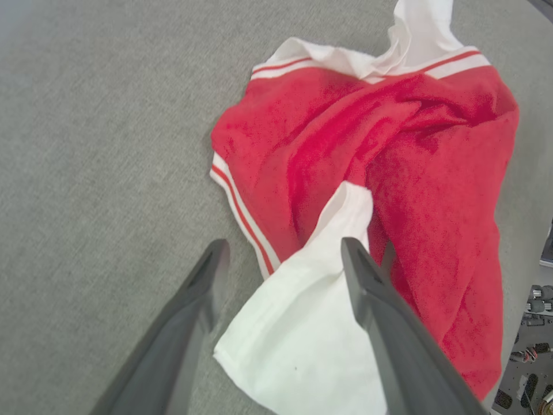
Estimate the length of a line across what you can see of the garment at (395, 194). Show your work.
Actual size ≈ 16.7 cm
Endpoints: (218, 182), (496, 201)
Apparent size = √((496 - 218)² + (201 - 182)²) = 279 px
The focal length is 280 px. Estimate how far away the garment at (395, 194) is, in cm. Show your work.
Depth = focal length · actual size / apparent size = 280 · 16.7 / 279 = 16.8 cm
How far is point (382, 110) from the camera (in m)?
0.156
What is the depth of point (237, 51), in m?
0.213
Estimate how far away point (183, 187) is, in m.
0.182
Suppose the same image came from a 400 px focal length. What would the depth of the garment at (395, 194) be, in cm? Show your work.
Depth = focal length · actual size / apparent size = 400 · 16.7 / 279 = 23.9 cm
